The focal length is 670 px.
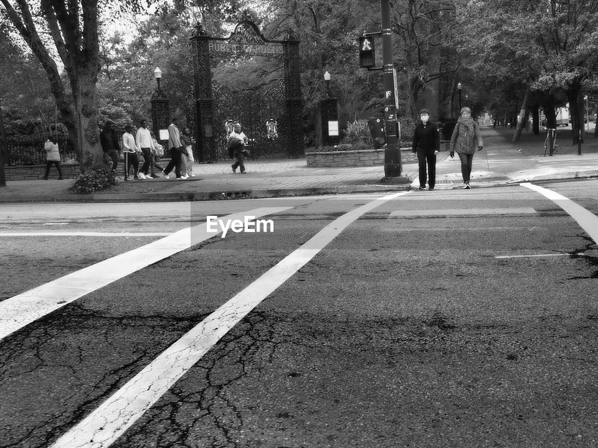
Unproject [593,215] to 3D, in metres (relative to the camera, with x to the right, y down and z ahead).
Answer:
(4.08, -0.12, 9.17)

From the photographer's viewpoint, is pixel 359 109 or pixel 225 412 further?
pixel 359 109

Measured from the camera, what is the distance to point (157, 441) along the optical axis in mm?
3011

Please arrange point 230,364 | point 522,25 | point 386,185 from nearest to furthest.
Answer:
point 230,364 < point 386,185 < point 522,25

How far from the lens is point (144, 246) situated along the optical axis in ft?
26.7

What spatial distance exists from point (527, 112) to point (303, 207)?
4607 cm

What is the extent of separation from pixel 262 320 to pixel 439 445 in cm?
209

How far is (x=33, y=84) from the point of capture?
3316cm

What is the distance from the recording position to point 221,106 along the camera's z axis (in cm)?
2973

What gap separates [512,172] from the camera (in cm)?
1829

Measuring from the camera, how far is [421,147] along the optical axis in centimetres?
1449

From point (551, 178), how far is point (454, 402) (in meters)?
14.4

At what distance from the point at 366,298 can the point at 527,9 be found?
25.7m

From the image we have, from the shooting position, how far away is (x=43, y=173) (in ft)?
82.8

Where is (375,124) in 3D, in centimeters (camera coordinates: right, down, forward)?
(291, -379, 2536)

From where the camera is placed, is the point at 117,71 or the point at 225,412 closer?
the point at 225,412

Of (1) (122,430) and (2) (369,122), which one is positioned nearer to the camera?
(1) (122,430)

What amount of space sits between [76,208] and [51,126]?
2271 centimetres

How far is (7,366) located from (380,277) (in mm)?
3212

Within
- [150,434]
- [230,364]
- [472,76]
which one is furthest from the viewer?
[472,76]

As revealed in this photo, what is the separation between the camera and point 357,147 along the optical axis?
25856mm

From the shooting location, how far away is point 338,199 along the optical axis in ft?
44.3

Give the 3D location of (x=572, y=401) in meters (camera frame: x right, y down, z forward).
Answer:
(1.35, 0.87, 3.26)
